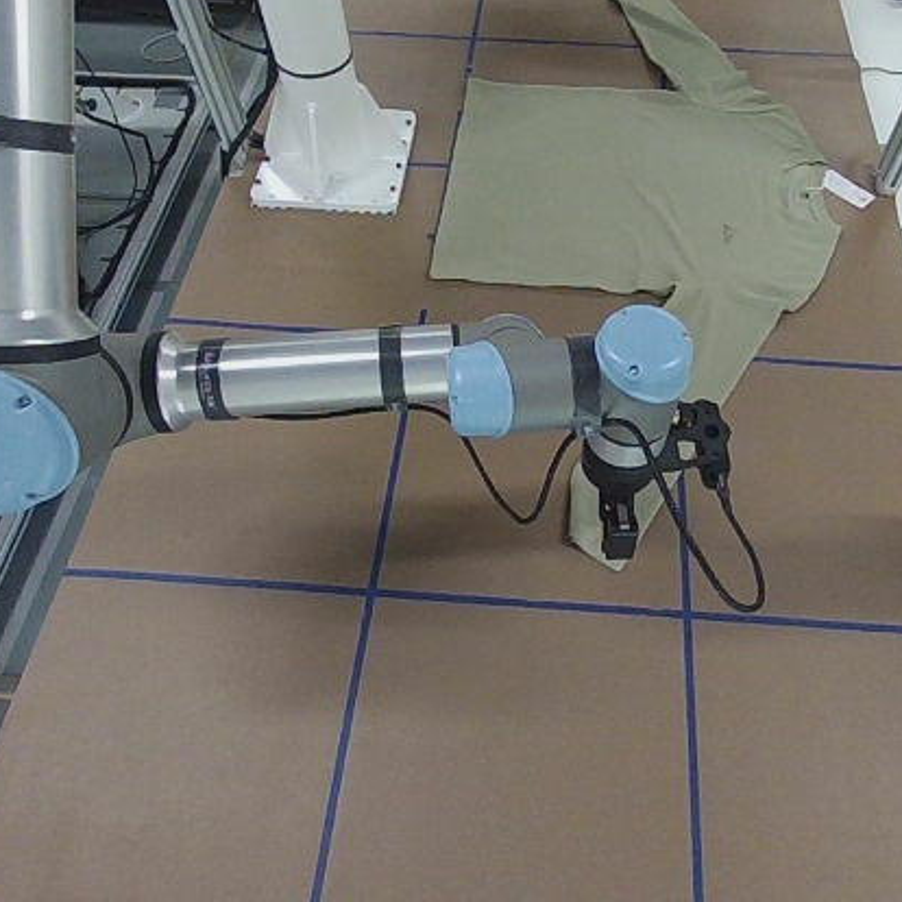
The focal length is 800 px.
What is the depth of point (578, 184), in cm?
145.0
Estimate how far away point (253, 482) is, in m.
1.11
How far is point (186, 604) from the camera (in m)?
1.01
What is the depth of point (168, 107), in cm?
267.8
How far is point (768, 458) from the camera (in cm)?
113.3
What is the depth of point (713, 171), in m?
1.47
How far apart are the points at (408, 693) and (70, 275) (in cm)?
60.9
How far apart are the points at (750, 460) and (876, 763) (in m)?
0.39
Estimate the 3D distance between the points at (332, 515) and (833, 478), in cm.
68.9
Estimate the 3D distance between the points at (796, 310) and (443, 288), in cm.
56.7
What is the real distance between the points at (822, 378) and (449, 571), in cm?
62.6
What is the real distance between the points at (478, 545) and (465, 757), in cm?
25.3
